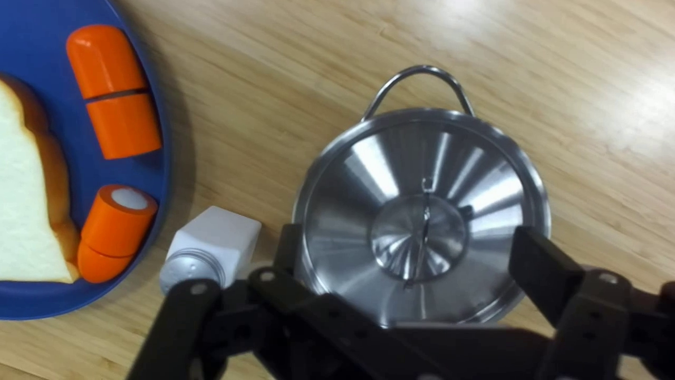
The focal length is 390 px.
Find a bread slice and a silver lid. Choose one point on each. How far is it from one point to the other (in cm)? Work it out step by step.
Bread slice: at (38, 233), depth ≈ 23.2 cm
Silver lid: at (191, 264), depth ≈ 18.4 cm
Offset in the image plane ≈ 11.0 cm
Depth offset = 23.2 − 18.4 = 4.8 cm
Total distance = √(offset in the image plane² + depth offset²) = √(11.0² + 4.8²) = 12.0 cm
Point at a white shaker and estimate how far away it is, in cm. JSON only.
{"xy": [212, 247], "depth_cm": 19.2}
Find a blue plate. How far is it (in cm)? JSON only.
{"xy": [38, 21], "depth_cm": 21.5}
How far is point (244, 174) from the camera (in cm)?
23.8
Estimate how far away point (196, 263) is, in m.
0.184
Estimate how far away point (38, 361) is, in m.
0.291
